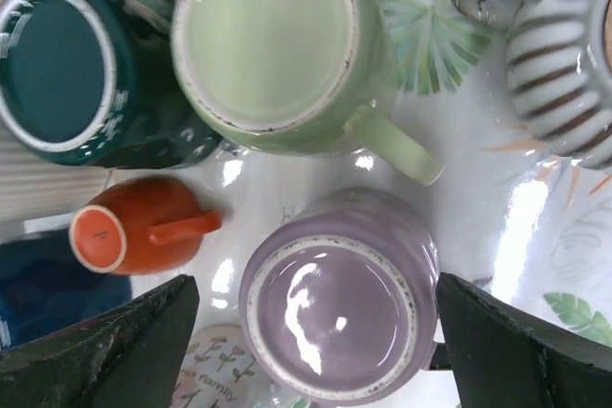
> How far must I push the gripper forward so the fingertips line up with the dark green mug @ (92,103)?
7.0 centimeters.
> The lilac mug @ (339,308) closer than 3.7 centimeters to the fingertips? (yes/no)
Yes.
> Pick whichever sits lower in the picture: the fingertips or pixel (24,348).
Pixel (24,348).
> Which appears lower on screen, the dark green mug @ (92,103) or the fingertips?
The fingertips.
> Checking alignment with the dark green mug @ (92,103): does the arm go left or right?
Left.
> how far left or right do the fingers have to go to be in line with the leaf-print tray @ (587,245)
Right by 14.3 centimeters.
